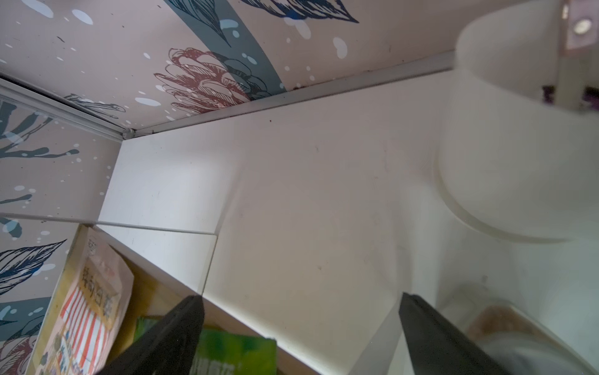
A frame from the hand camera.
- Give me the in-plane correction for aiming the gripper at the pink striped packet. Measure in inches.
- 7 in left, 4 in down
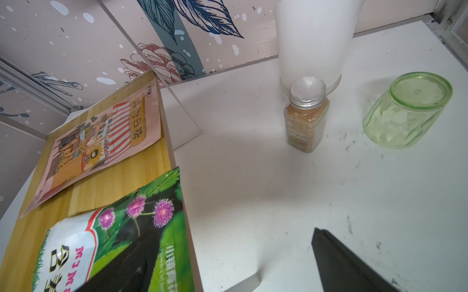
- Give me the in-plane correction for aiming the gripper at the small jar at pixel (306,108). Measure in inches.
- 3 in right, 1 in up
